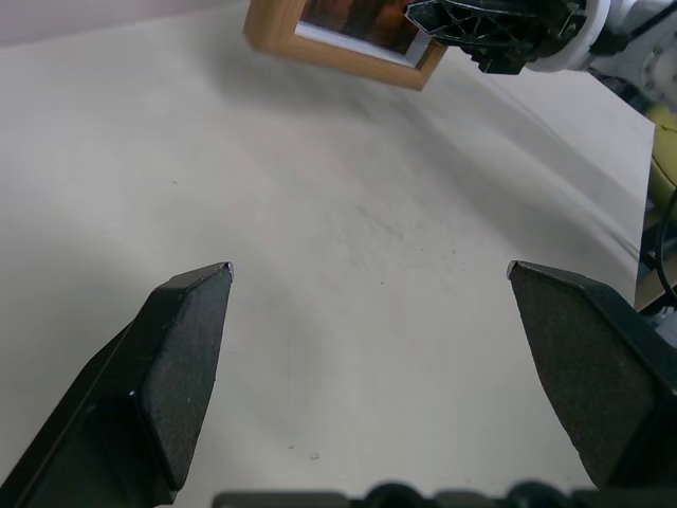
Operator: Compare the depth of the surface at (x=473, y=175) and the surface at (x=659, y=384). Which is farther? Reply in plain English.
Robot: the surface at (x=473, y=175)
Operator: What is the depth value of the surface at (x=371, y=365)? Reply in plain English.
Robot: Roughly 0.187 meters.
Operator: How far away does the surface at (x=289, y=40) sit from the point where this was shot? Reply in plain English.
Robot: Close to 0.222 meters.
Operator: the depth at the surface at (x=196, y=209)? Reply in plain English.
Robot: Maybe 0.195 meters.
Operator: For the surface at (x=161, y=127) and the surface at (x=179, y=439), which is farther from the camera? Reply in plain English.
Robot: The surface at (x=161, y=127) is the farther one.
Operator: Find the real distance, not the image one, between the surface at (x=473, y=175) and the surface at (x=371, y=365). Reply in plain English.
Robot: Best guess: 0.187 meters.
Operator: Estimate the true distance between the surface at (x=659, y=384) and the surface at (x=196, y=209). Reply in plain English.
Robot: Looks like 0.181 meters.
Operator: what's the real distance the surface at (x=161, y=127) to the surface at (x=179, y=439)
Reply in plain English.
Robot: My estimate is 0.184 meters.
